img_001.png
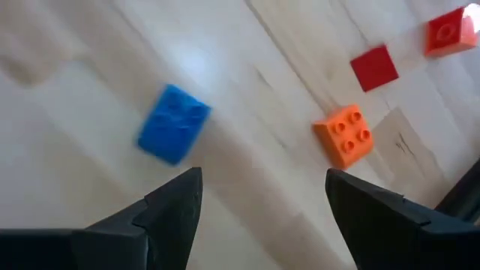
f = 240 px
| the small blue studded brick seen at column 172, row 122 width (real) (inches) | 1.3 |
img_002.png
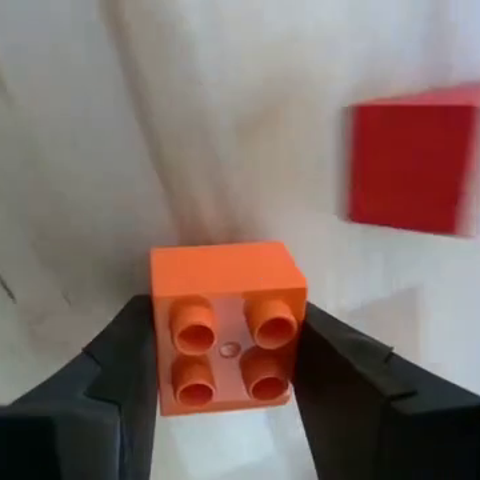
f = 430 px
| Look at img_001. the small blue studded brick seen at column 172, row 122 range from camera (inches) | 6.0 |
